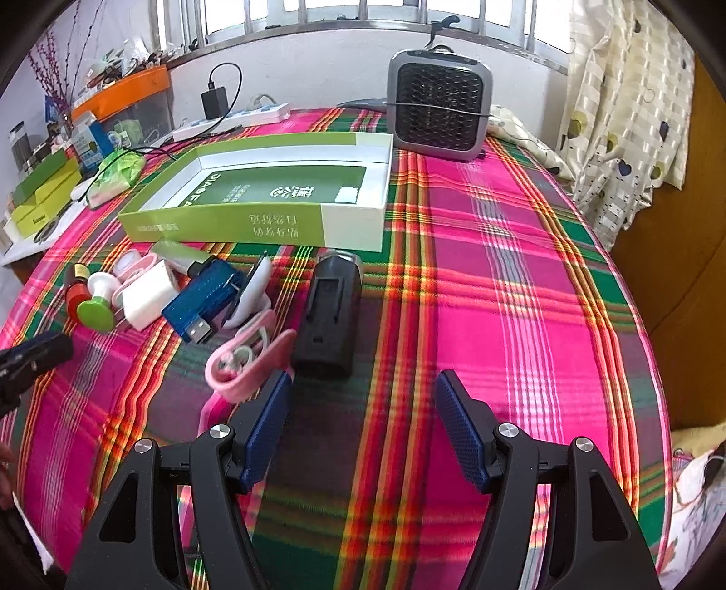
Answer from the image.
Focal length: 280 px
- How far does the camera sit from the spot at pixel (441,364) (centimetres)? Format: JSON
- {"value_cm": 13.1}
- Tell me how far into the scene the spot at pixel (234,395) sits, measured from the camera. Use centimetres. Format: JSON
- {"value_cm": 11.1}
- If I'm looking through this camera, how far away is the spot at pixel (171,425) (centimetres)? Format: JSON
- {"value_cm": 10.7}
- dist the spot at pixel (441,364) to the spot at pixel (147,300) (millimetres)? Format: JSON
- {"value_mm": 173}
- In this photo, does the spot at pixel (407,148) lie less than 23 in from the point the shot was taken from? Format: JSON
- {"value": true}
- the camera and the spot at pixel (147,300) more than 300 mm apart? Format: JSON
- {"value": false}
